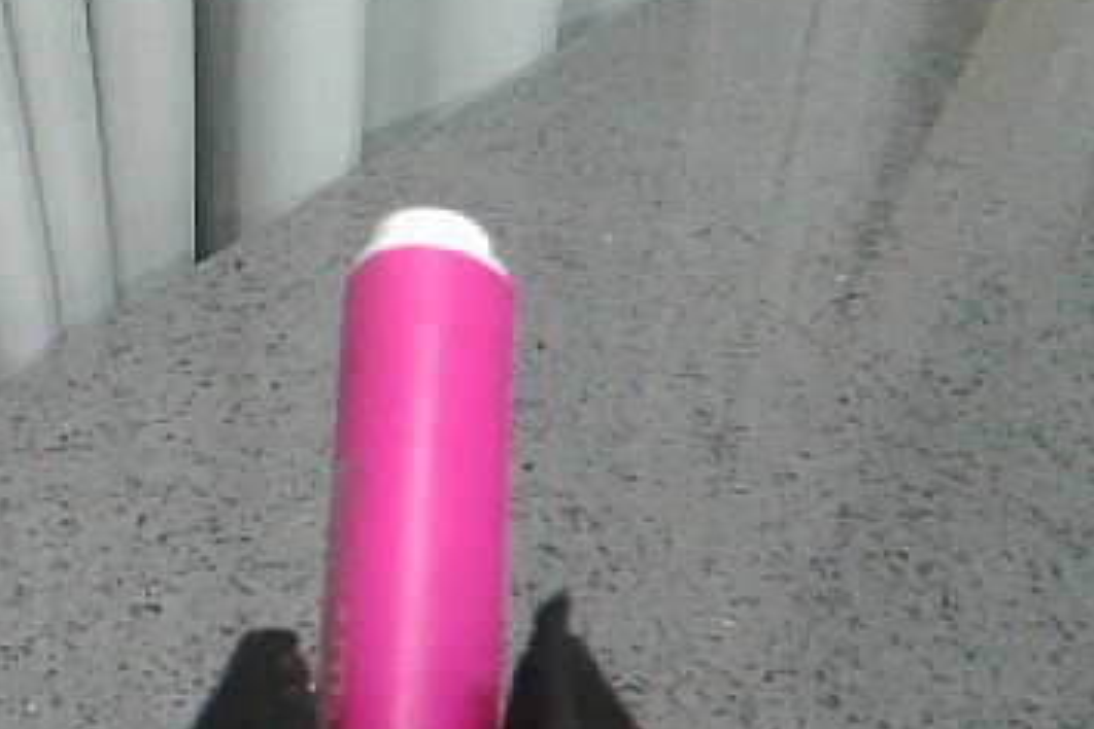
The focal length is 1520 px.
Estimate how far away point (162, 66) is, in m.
0.39
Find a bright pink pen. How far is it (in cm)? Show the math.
Pixel: (409, 674)
Edge pixels: (322, 659), (497, 668)
Apparent size = √((497 - 322)² + (668 - 659)²) = 175 px
Physical size ≈ 1.2 cm
Distance from the camera = focal length × physical size / apparent size = 1520 × 1.2 / 175 = 10.4 cm
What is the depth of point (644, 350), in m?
0.38
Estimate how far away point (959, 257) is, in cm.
42.1
